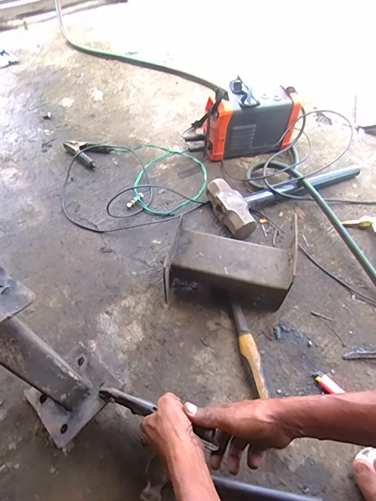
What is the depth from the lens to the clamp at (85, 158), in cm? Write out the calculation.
Edges: (62, 143), (111, 152)
Actual size across the view ~ 14.7 cm
Size in the image = sqrt((111 - 62)**2 + (152 - 143)**2) = 50 px
Focal length ~ 330 px
Distance from the camera = focal length * actual size / size in the image = 330 * 14.7 / 50 = 97.0 cm
